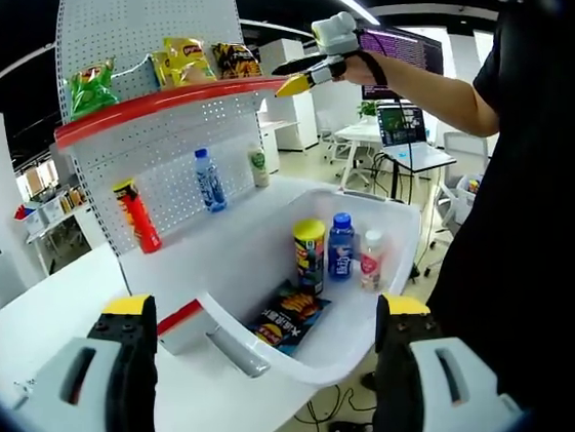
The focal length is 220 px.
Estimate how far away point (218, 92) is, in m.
0.406
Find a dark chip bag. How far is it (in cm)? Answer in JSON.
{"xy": [293, 310], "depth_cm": 43.4}
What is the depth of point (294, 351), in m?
0.382
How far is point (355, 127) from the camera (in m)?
2.503
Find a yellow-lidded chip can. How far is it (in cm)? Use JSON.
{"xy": [310, 230], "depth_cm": 44.8}
